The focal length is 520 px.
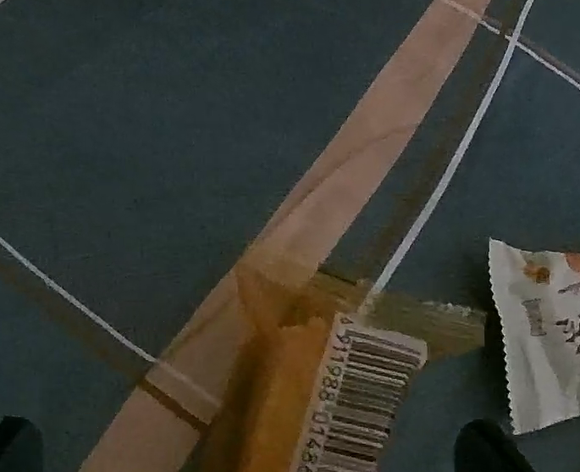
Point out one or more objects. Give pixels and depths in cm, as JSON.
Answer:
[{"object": "wrapped cake", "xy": [299, 459], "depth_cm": 10.7}]

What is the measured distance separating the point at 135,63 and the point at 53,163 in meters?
0.057

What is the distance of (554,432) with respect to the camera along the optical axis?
15.5 cm

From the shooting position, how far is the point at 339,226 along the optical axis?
180 millimetres

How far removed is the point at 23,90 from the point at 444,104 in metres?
0.178

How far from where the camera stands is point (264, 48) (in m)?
0.214

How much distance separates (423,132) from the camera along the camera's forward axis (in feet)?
0.661

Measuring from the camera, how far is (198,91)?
200 mm

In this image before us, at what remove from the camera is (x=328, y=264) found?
17.3 centimetres

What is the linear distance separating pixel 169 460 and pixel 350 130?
134 mm

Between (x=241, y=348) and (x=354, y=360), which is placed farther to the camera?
(x=241, y=348)

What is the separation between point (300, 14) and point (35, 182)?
137mm

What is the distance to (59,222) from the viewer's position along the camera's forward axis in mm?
171

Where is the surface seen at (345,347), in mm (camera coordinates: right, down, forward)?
(13, 26, 121)

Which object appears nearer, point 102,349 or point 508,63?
point 102,349

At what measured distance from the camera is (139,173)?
0.182m

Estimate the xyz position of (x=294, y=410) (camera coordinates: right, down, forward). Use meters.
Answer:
(0.001, 0.039, 0.113)

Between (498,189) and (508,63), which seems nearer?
(498,189)
